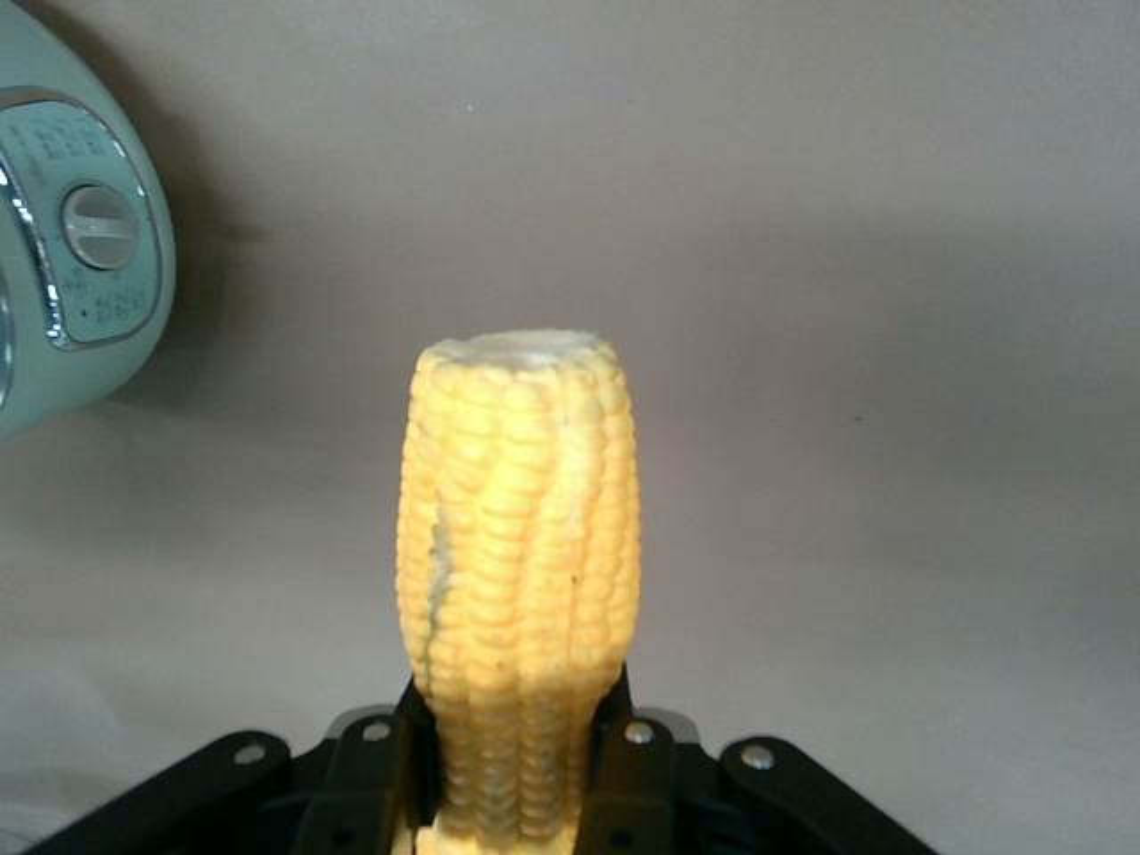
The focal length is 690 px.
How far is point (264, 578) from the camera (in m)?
0.534
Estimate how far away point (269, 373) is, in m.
0.456
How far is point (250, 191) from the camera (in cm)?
40.5
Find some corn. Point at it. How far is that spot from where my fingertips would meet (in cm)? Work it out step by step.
Where the fingertips would meet: pixel (529, 681), depth ≈ 16.4 cm
Corn: pixel (521, 506), depth ≈ 11.6 cm
Ahead = object depth − fingertip depth = 11.6 − 16.4 = -4.8 cm
Right of the fingertips ≈ 0.2 cm
Down from the fingertips ≈ -4.7 cm
Distance = √(ahead² + right² + down²) = √((-4.8)² + 0.2² + (-4.7)²) = 6.7 cm
